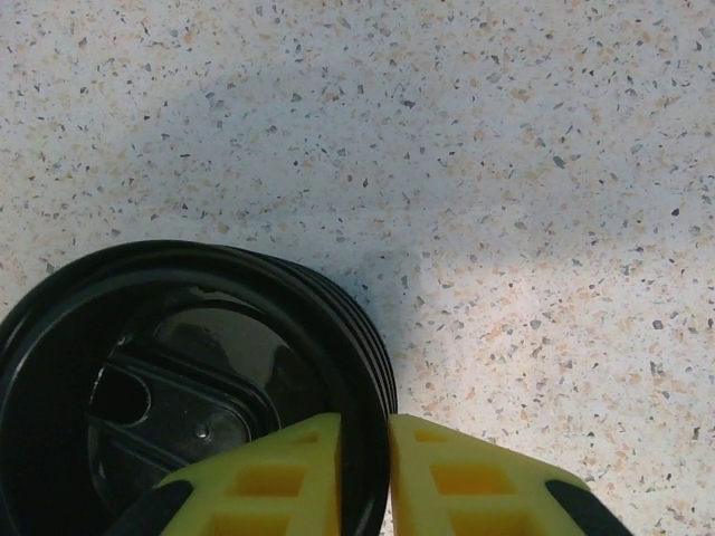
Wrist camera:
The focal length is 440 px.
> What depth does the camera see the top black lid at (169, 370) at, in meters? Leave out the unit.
0.10
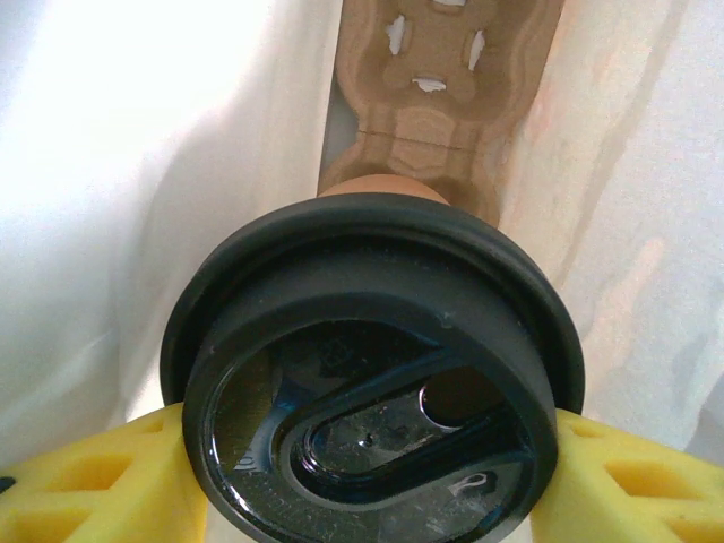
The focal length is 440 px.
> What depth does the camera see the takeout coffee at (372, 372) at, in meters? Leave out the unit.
0.08
